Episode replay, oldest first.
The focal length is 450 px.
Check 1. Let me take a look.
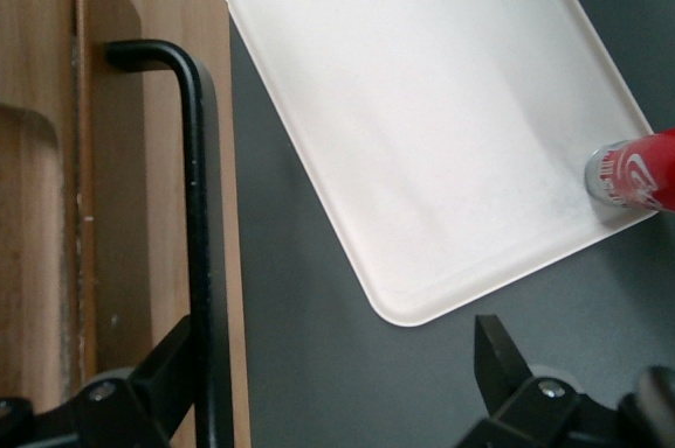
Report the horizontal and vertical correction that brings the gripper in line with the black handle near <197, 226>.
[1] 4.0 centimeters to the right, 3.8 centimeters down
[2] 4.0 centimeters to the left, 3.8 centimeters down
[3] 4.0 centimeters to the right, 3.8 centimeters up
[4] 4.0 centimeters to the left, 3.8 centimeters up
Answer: [4]
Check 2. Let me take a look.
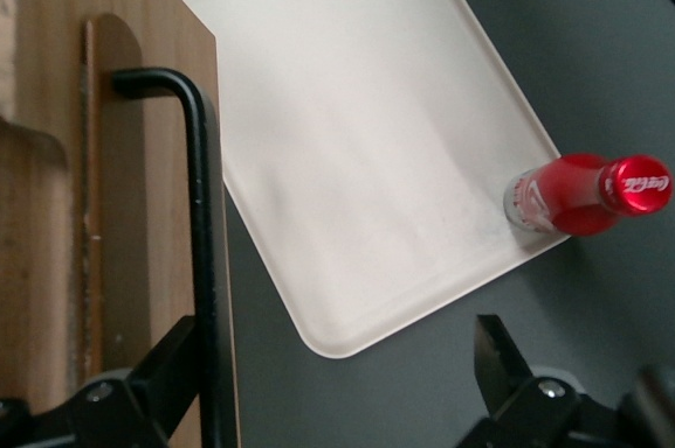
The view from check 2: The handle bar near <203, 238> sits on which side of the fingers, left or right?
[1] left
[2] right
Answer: [1]
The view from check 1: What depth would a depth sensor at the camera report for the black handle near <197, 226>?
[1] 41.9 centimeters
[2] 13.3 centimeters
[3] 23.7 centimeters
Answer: [2]
